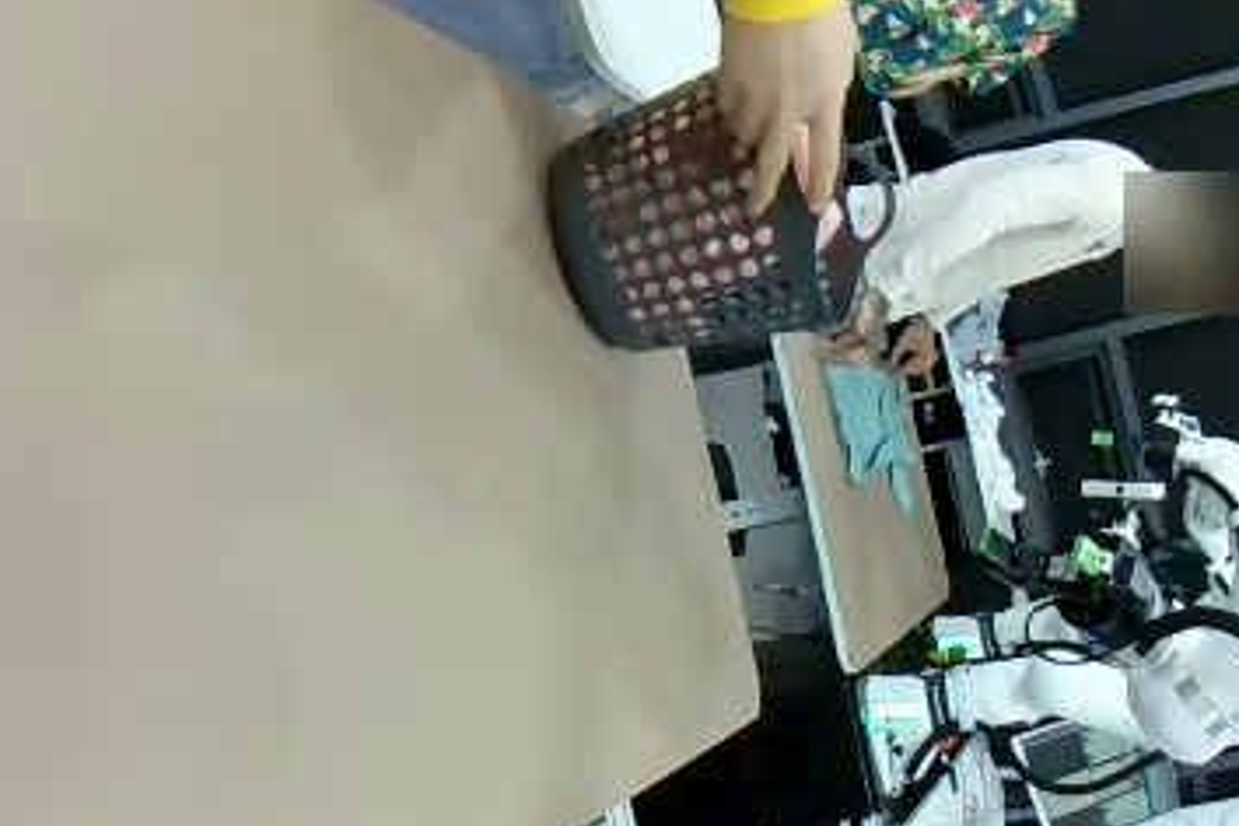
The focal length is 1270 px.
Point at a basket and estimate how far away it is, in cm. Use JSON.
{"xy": [666, 253], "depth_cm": 97.7}
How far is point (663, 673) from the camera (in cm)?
104.1
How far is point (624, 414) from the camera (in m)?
1.07
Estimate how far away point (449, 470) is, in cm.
79.6
